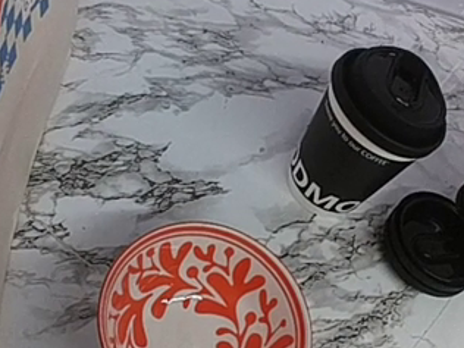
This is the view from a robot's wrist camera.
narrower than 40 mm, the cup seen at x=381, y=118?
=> Nope.
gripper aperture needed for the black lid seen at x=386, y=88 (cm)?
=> My estimate is 8.4 cm.
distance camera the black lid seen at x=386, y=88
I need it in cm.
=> That's 30.4 cm.
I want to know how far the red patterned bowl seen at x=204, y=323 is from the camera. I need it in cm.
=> It's roughly 29.3 cm from the lens.
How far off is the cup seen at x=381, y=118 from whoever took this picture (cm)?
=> Approximately 29.7 cm.
